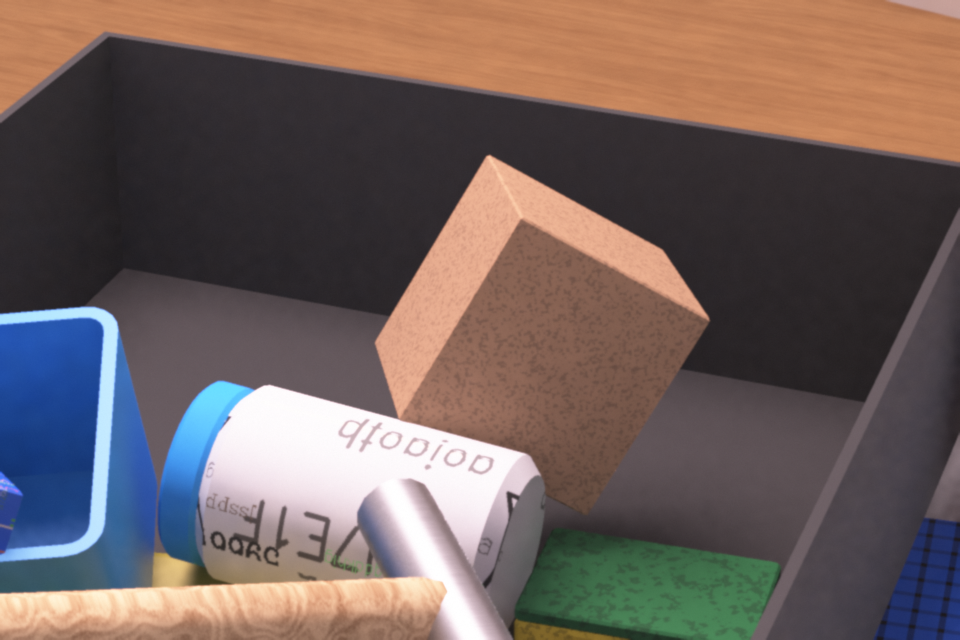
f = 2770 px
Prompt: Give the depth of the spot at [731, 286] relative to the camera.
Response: ~1.185 m

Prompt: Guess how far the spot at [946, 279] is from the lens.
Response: ~1.059 m

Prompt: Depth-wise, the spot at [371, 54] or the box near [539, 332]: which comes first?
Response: The box near [539, 332]

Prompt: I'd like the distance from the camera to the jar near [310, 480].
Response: ~0.972 m

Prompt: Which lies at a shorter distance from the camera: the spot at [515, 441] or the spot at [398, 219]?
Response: The spot at [515, 441]

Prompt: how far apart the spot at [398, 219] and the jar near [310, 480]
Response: ~0.277 m

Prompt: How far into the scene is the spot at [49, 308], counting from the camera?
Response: ~1.228 m

